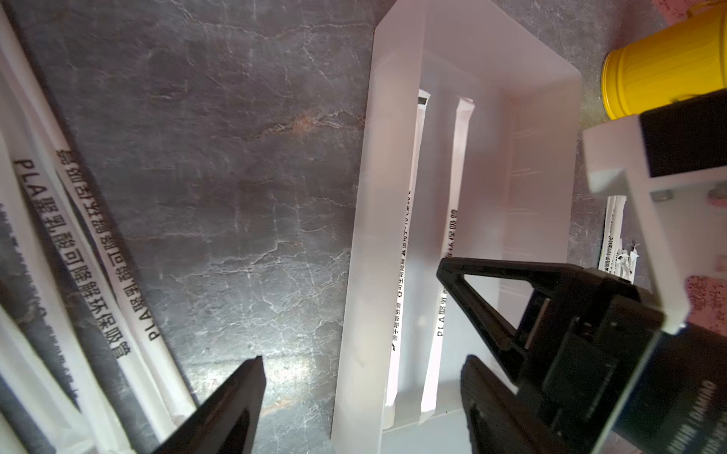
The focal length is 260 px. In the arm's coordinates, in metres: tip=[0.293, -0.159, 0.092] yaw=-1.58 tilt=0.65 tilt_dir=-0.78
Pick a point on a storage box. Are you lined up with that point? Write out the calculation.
Storage box: at (450, 48)
Going straight down, the gripper lands at: (301, 305)
Gap right in the image ≈ 0.113 m
Gap up in the image ≈ 0.178 m
Image right, in the arm's axes = (cos(yaw), sin(yaw)) = (cos(-1.58), sin(-1.58)) = (-0.009, -1.000)
Image up, in the arm's axes = (-sin(yaw), cos(yaw)) = (1.000, -0.009)
Move = gap right × image right + gap up × image up = 0.113 × (-0.009, -1.000) + 0.178 × (1.000, -0.009) = (0.177, -0.115) m
Goal = tip + move = (0.293, -0.159) + (0.177, -0.115) = (0.470, -0.274) m
Distance to move = √(0.177² + (-0.115)²) = 0.211 m
Lined up (within 0.02 m)? 0.211 ≥ 0.02, so no
